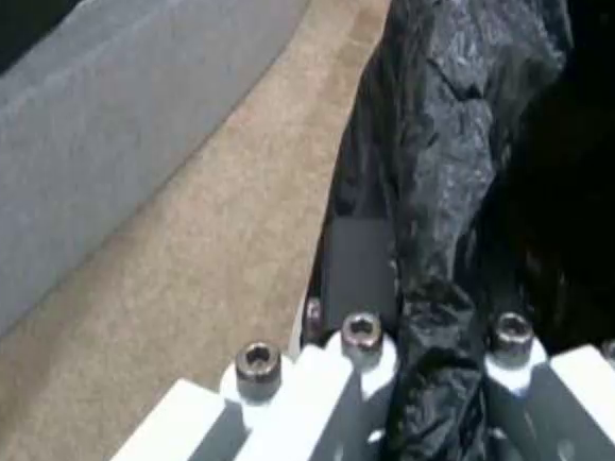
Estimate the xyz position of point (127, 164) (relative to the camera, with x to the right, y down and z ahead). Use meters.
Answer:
(-0.180, -0.051, 0.543)

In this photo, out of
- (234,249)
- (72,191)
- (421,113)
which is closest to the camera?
(421,113)

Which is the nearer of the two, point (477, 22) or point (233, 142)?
point (477, 22)

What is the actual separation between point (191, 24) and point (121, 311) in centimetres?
22.9

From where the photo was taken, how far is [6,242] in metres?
0.45

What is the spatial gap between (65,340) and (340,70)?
48.0 centimetres

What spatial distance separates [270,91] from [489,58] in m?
0.65

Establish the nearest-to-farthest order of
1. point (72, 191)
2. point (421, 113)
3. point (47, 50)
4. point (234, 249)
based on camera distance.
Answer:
point (421, 113), point (47, 50), point (72, 191), point (234, 249)

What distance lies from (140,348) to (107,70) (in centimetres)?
19.5

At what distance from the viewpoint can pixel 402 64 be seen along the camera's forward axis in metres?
0.12

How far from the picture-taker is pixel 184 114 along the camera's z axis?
0.60 meters

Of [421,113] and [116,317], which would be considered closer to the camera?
[421,113]

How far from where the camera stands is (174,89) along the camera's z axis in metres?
0.56

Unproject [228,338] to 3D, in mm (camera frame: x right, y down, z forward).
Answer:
(-76, 80, 530)

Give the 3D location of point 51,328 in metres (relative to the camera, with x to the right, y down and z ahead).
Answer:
(-0.238, 0.068, 0.510)

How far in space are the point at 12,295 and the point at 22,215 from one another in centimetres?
6.4

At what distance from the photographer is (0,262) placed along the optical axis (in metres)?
0.45

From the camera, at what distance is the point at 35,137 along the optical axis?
428 mm

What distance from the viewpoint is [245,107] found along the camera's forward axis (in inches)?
28.17

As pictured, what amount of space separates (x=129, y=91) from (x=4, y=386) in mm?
222

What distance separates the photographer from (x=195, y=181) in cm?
63.5

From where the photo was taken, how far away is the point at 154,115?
1.798 ft
